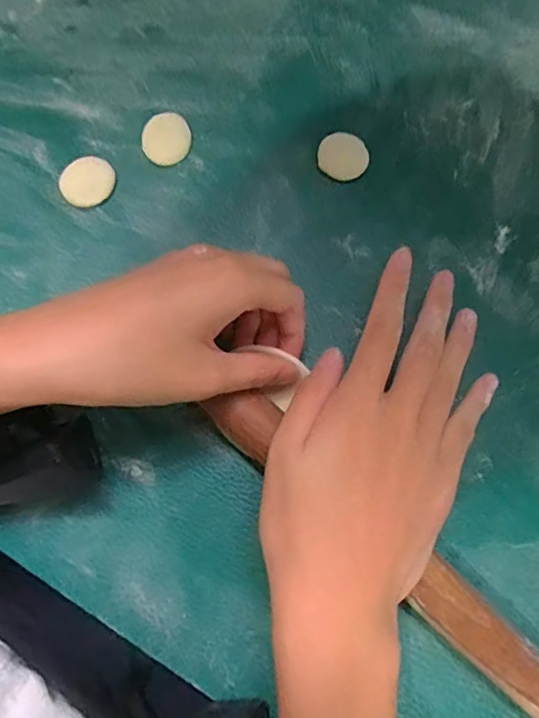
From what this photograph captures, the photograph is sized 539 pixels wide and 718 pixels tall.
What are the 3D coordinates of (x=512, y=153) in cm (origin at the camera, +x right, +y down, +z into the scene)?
(13.9, -11.7, 30.9)

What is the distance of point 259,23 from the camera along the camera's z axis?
1.074 ft

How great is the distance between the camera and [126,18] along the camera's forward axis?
0.327 m

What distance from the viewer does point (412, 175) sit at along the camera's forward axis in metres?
0.310

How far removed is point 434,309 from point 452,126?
12.3 cm

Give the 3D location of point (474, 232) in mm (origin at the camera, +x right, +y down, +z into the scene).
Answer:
(114, -70, 301)

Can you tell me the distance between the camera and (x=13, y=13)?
33.1cm

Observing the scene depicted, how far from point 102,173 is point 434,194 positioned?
188 mm

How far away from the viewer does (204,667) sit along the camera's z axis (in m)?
0.262

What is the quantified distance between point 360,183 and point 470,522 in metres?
0.191

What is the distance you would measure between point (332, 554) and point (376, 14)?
0.309 meters

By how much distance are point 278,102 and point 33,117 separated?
0.144 meters

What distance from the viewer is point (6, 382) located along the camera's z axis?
202mm

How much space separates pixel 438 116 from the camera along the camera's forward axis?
314mm

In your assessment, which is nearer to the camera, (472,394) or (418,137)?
(472,394)

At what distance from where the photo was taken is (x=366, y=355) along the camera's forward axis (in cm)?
24.7

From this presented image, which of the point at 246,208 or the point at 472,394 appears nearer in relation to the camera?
the point at 472,394

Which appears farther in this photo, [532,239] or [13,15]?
[13,15]

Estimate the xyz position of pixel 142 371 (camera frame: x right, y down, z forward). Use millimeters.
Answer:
(-50, 5, 214)

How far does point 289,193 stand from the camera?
0.307 m

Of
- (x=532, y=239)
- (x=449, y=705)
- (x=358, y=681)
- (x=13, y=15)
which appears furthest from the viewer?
(x=13, y=15)

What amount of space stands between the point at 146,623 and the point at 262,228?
0.215m

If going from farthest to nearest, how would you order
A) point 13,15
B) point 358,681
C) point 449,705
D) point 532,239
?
1. point 13,15
2. point 532,239
3. point 449,705
4. point 358,681
